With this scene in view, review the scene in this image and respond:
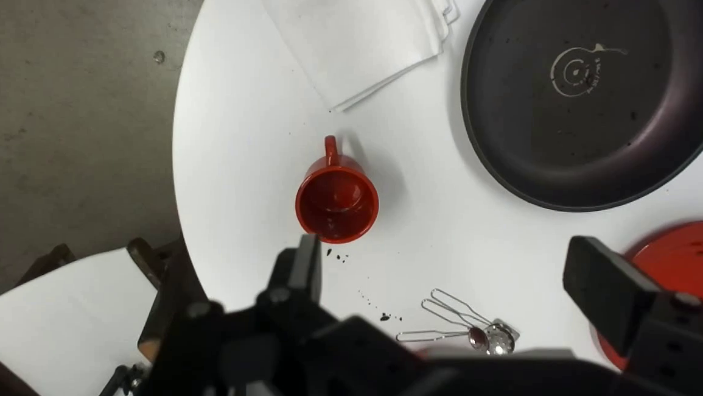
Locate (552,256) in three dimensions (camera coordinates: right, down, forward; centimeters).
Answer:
(27.3, 7.9, 60.3)

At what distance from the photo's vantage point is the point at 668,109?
0.541m

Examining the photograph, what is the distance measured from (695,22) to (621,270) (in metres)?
0.534

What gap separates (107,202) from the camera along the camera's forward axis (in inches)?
50.94

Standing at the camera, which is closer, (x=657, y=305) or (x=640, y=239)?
(x=657, y=305)

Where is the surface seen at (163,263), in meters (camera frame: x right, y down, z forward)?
(-0.403, 0.141, 0.963)

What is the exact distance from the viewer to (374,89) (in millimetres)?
520

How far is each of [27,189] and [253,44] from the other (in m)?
1.119

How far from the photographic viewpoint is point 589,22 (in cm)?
51.1

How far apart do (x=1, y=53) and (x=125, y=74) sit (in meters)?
0.304

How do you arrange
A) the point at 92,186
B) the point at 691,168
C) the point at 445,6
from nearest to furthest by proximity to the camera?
1. the point at 445,6
2. the point at 691,168
3. the point at 92,186

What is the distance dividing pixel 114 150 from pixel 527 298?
1131 mm

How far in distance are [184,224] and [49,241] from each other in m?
1.011

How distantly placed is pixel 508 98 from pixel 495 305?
0.288 m

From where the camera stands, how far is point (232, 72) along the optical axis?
51.7 centimetres

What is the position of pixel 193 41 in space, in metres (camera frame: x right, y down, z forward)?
(-0.177, -0.176, 0.507)

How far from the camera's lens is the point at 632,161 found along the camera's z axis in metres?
0.550

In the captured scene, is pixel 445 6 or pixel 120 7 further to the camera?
pixel 120 7

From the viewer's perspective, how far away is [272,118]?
0.535 m

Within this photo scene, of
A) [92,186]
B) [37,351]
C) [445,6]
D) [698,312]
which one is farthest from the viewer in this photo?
[92,186]

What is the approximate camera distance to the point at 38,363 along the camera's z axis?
982 mm

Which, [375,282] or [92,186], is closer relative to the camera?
[375,282]

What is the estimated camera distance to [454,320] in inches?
24.99
